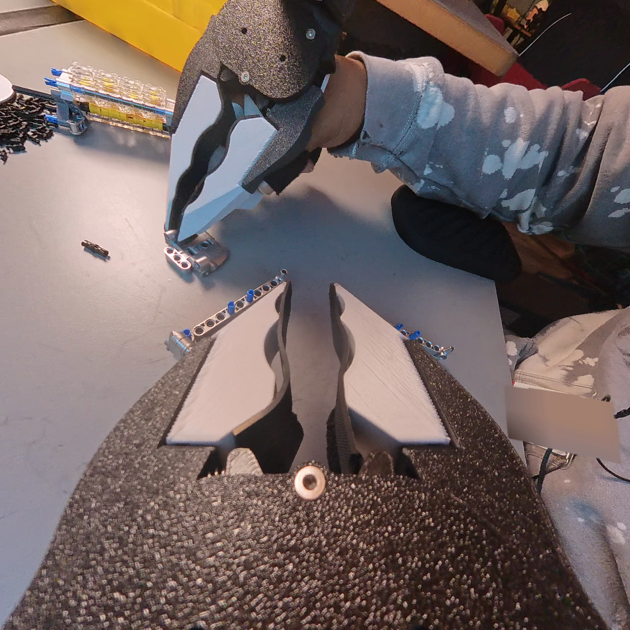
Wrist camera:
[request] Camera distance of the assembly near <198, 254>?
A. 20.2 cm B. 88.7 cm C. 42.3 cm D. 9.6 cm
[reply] A. 20.2 cm
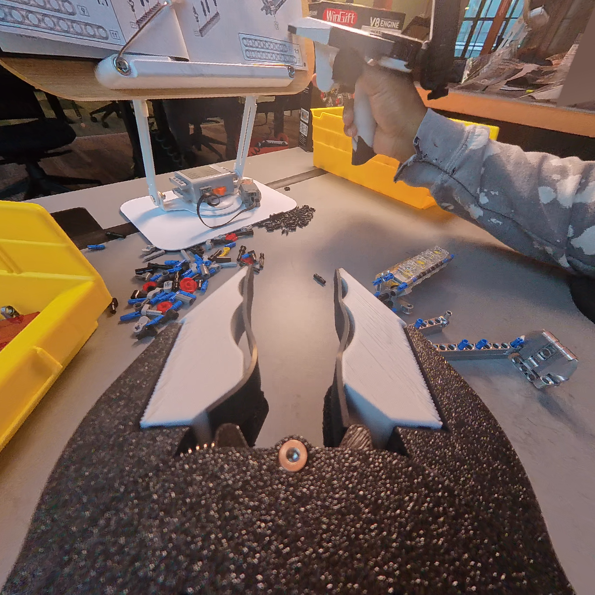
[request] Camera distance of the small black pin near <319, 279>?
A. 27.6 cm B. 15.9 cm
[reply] A. 27.6 cm
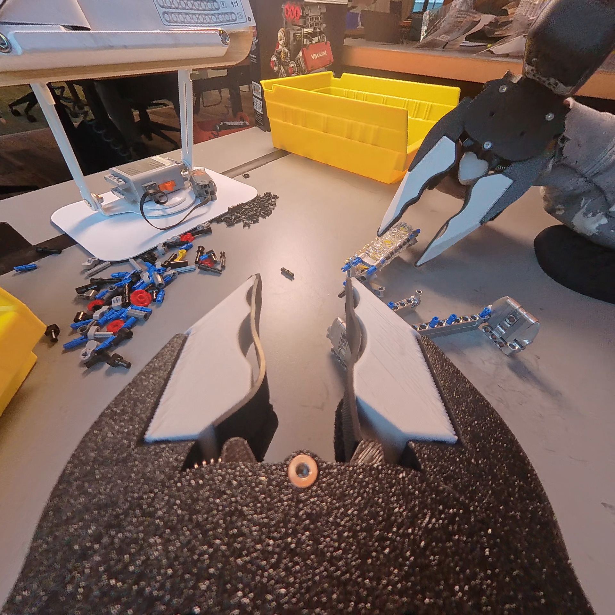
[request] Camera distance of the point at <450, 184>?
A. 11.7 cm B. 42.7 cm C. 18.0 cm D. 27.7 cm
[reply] D. 27.7 cm
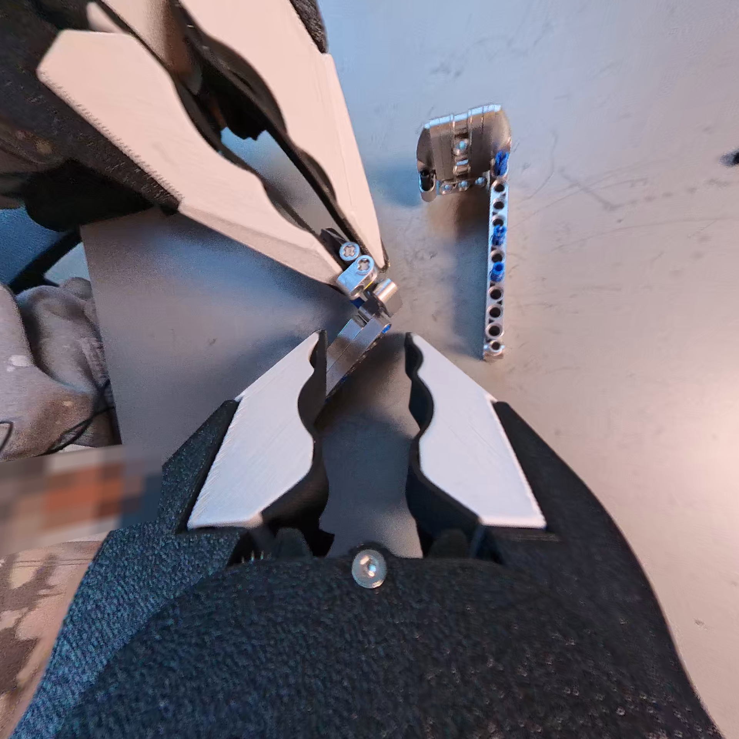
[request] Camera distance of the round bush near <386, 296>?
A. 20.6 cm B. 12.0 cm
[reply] B. 12.0 cm
